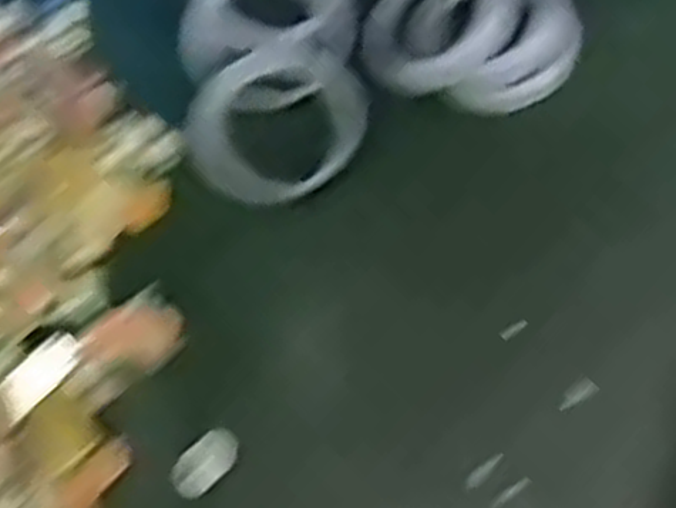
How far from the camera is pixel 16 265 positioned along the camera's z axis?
41.7 cm

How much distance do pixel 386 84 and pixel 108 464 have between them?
0.580 feet

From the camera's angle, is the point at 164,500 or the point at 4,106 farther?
the point at 4,106

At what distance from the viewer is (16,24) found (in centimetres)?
47.6

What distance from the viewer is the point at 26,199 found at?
0.426m

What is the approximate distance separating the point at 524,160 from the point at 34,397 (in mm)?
206

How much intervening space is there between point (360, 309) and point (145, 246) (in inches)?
3.37

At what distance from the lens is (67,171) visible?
43.0 cm

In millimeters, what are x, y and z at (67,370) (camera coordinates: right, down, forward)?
(-97, 42, 400)

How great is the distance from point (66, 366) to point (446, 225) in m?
0.150

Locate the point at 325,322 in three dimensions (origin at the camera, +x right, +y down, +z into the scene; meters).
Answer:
(-0.004, 0.025, 0.393)

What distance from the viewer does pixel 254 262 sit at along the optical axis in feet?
1.310

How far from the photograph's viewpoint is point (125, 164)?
0.429 meters

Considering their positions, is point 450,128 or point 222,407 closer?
point 222,407

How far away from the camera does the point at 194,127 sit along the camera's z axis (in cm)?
42.8

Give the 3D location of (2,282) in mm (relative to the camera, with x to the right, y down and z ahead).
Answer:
(-125, 10, 415)

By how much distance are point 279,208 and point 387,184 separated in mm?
43

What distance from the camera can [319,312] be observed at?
39.4 cm

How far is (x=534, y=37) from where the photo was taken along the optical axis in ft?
1.376

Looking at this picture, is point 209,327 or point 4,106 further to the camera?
point 4,106
